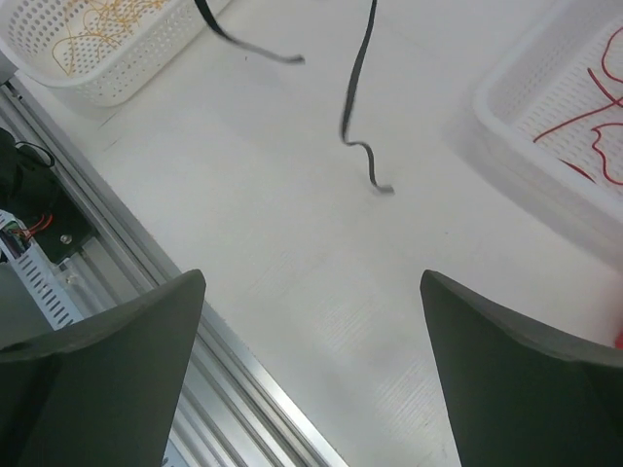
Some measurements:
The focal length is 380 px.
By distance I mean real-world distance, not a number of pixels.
spatial distance point (271, 53) to point (76, 257): 15.7 inches.
point (76, 257) distance to camera: 19.8 inches.
point (63, 317) distance from viewpoint: 18.9 inches.
point (605, 232) ↔ point (168, 362) distance: 18.1 inches.
depth reading for point (605, 232): 15.8 inches.
depth at point (346, 200): 18.7 inches.
